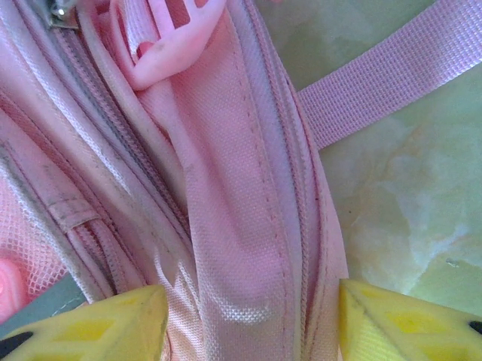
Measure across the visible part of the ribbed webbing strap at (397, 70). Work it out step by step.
Actual span ≈ 2.5 cm
Edges: (381, 42), (414, 99)
Span in the image = √((414 − 381)² + (99 − 42)²) = 66 px
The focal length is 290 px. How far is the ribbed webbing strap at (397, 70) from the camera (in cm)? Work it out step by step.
Depth = focal length × actual span ÷ span in the image = 290 × 2.5 ÷ 66 = 11.0 cm
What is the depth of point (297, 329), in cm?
7.4
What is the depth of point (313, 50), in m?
0.12
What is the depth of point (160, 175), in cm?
9.7
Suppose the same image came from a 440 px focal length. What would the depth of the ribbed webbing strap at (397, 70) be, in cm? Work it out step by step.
Depth = focal length × actual span ÷ span in the image = 440 × 2.5 ÷ 66 = 16.7 cm
